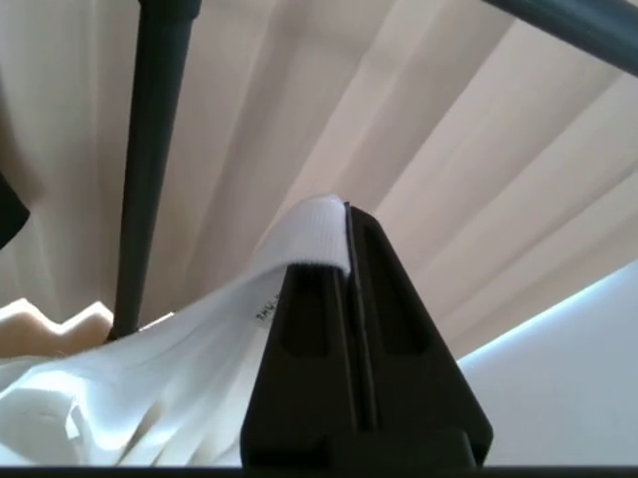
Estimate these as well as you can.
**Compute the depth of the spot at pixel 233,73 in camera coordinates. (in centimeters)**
Maybe 58.5 centimeters.

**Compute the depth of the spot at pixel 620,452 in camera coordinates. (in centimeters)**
Maybe 91.5 centimeters.

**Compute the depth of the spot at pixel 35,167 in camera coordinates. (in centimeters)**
Maybe 71.3 centimeters.

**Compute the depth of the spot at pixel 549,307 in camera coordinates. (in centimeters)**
Maybe 111.9 centimeters.

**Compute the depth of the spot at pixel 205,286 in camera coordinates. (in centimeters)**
Maybe 104.0 centimeters.

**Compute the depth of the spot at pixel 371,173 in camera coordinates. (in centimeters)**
Maybe 74.5 centimeters.

